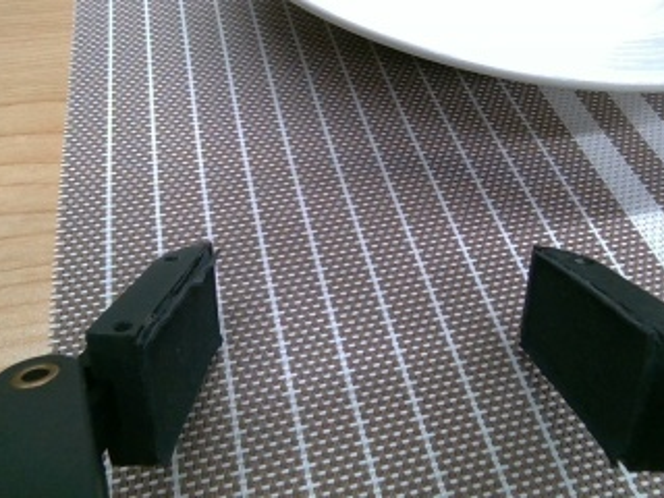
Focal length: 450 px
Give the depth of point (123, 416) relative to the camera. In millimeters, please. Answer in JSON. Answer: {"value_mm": 64}
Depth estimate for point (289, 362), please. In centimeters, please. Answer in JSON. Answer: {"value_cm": 10}
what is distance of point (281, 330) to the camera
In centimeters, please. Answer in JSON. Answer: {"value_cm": 10}
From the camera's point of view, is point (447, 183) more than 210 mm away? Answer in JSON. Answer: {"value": false}
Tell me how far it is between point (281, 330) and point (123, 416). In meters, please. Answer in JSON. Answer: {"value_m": 0.04}
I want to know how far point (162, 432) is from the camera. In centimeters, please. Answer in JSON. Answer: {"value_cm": 7}
